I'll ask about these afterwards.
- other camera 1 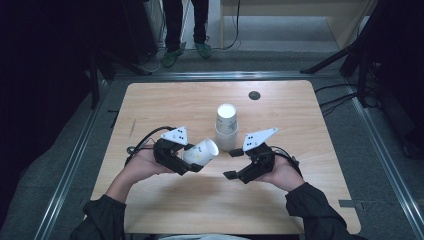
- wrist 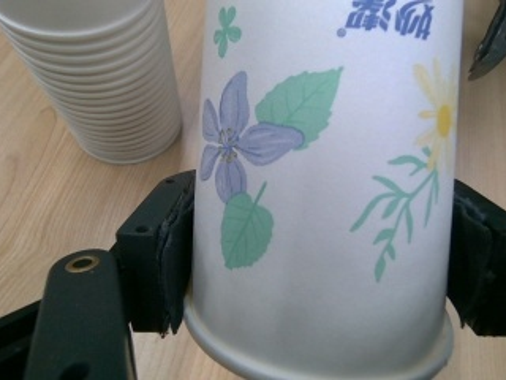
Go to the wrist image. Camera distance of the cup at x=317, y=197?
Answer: 6.2 cm
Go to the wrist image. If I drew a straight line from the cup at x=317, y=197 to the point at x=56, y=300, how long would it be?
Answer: 4.8 cm
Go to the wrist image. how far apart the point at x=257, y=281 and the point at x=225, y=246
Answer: 1.0 cm
